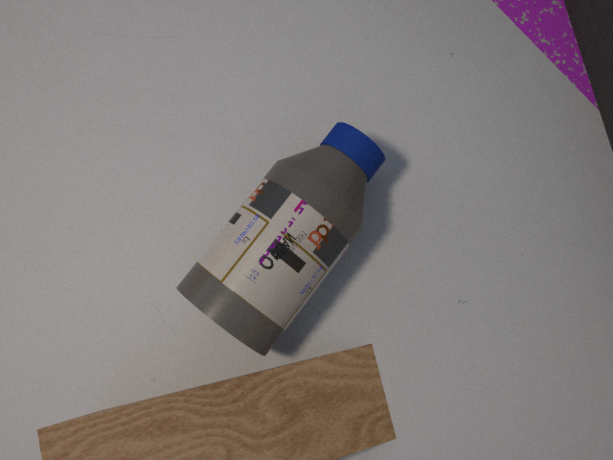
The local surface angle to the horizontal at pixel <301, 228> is 15 deg.
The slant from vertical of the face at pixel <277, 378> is 65 deg.
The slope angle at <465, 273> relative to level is 0 deg.
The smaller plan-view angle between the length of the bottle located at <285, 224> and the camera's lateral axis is 53 deg.
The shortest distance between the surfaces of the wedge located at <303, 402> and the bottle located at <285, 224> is 7 millimetres.
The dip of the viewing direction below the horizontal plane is 80 deg.
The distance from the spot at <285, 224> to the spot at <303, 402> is 86 millimetres.
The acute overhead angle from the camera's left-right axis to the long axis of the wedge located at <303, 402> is 14 deg.
